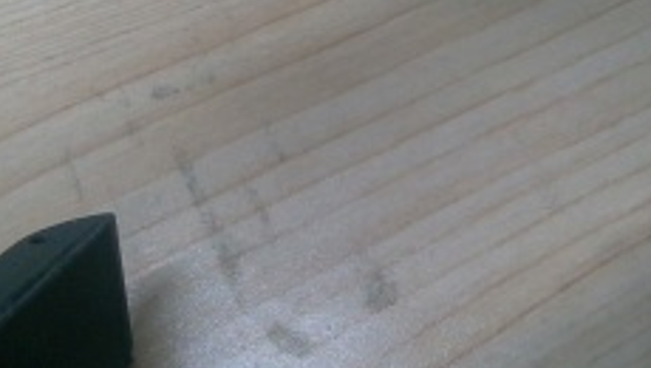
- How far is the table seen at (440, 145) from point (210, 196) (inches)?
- Roughly 1.6in in a straight line.
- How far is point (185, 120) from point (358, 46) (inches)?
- Roughly 1.3in in a straight line.
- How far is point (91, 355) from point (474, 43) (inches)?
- Roughly 3.2in in a straight line.
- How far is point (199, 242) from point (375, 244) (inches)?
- Roughly 1.1in in a straight line.
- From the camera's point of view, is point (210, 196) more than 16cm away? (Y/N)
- N
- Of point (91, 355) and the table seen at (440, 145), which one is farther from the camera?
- The table seen at (440, 145) lies farther out.
